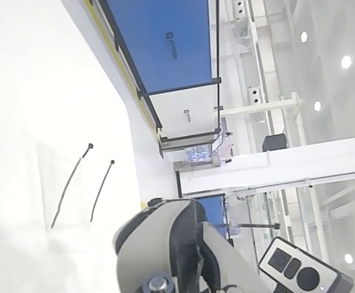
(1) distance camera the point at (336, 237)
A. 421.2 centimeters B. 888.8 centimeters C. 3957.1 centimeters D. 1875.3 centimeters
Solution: A
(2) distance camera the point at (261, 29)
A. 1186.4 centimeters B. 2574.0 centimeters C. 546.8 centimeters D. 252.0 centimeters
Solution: C
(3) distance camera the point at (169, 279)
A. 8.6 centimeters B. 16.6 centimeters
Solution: A
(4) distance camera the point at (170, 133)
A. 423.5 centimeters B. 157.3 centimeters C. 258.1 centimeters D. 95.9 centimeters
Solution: A
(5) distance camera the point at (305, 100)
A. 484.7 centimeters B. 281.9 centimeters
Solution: A
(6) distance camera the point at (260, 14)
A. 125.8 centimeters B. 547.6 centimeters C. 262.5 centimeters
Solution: B
